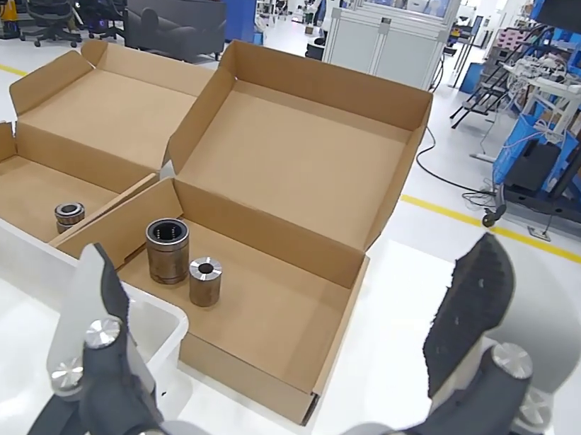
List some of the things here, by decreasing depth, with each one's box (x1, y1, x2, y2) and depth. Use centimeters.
- open cardboard box: [59, 43, 432, 424], 49.2 cm
- metal cylinder: [54, 202, 86, 233], 45.7 cm
- metal cylinder: [146, 219, 189, 285], 43.4 cm
- metal cylinder: [189, 257, 222, 307], 41.1 cm

